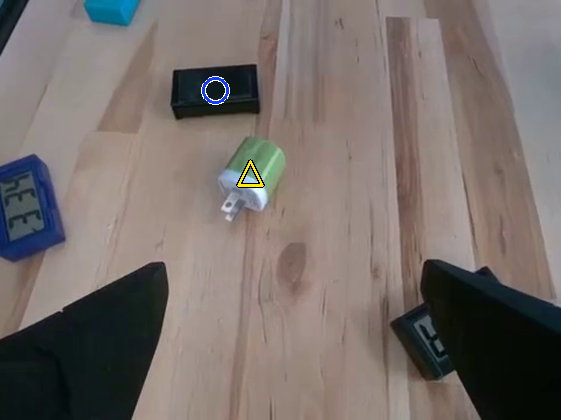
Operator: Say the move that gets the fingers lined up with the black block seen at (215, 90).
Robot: Roughly 47mm left and 41mm up.
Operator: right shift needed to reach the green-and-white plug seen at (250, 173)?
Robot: no
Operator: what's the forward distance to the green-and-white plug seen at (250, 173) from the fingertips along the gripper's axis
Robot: That'd be 120mm.
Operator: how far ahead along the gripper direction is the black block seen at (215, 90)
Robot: Roughly 184mm.
